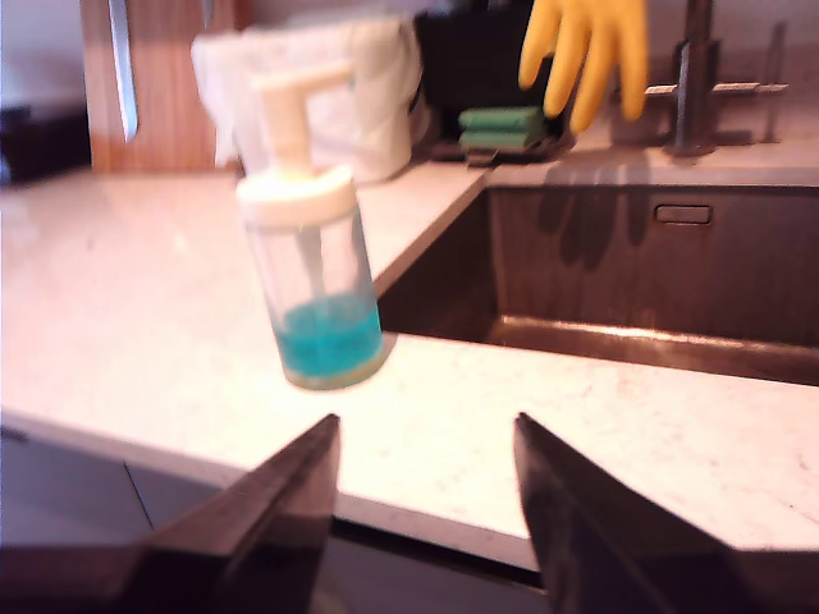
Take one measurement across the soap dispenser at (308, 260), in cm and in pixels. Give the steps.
Real size ~ 16.1 cm
Endpoints: (288, 74), (322, 388)
Size in pixels = sqrt((322 - 288)**2 + (388 - 74)**2) = 316 px
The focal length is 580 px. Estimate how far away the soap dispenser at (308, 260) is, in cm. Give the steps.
Distance = focal length * real size / size in pixels = 580 * 16.1 / 316 = 29.6 cm
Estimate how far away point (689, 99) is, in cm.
63.3
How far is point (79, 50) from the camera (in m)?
0.968
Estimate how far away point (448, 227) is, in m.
0.609
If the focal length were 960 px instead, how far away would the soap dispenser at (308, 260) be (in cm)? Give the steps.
Distance = focal length * real size / size in pixels = 960 * 16.1 / 316 = 48.9 cm
